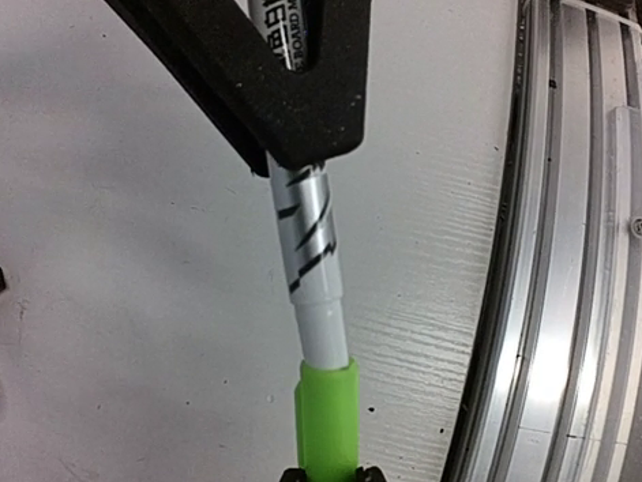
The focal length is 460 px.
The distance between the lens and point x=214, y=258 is twenty-four centimetres.
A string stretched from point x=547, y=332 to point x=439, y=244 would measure seven centimetres.
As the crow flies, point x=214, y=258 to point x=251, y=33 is eighteen centimetres.
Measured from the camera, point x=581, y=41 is twenty-six centimetres away.
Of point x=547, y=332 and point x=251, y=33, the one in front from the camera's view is point x=251, y=33.
